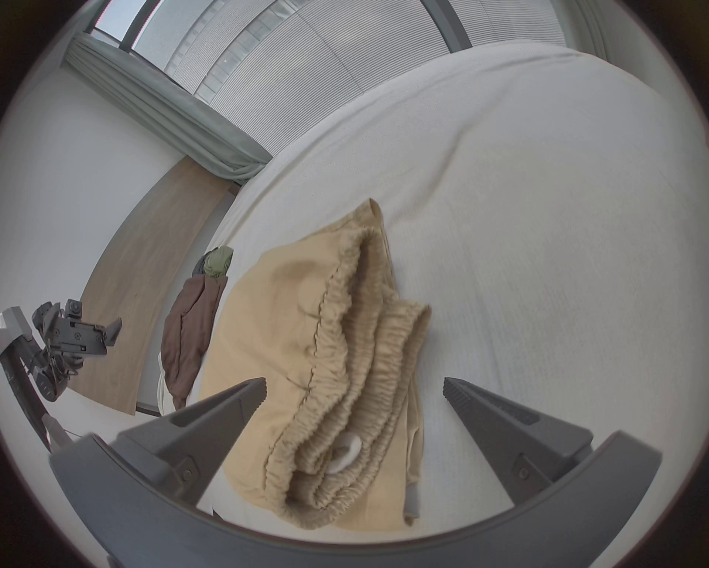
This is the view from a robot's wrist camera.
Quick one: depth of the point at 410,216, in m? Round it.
0.16 metres
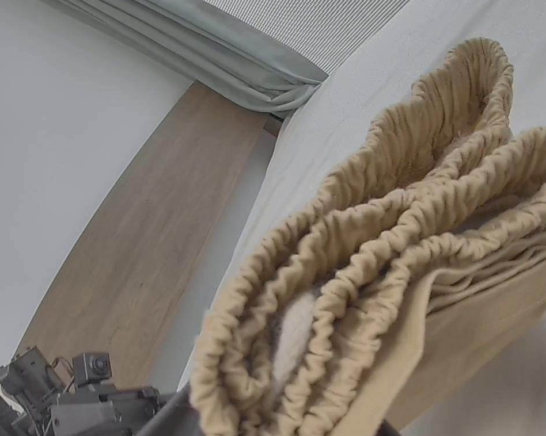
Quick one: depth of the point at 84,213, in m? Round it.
0.92 metres
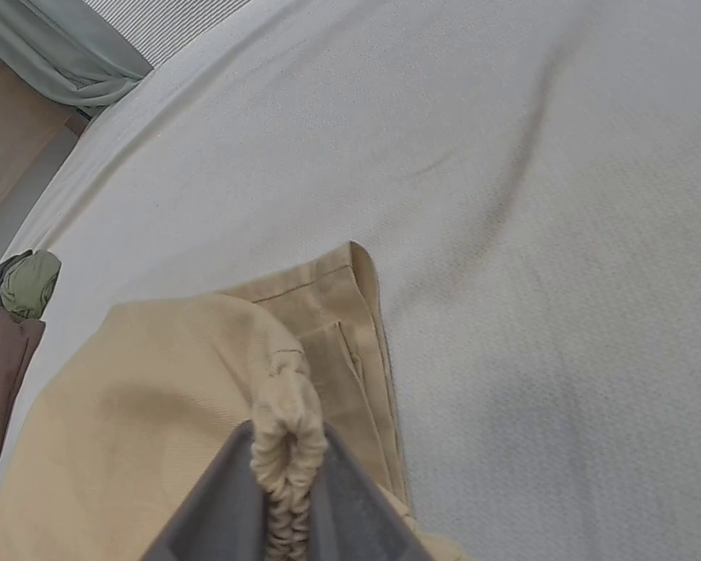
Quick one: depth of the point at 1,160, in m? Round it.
0.77 metres
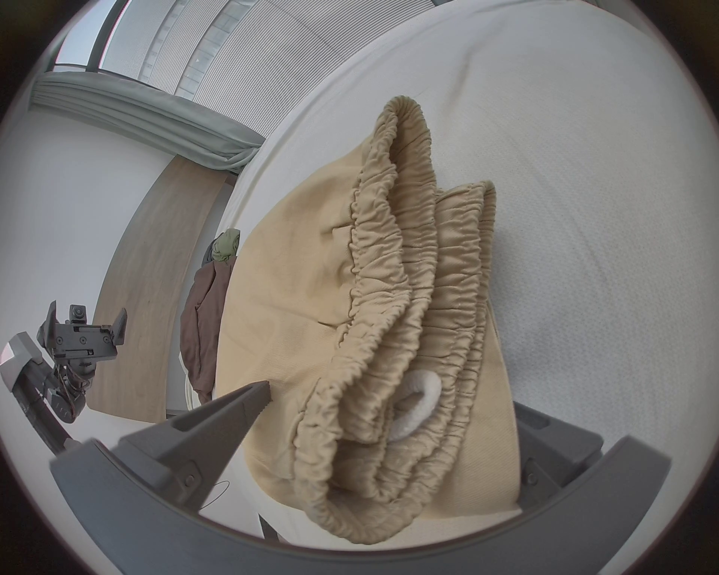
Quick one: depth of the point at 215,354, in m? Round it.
0.32 metres
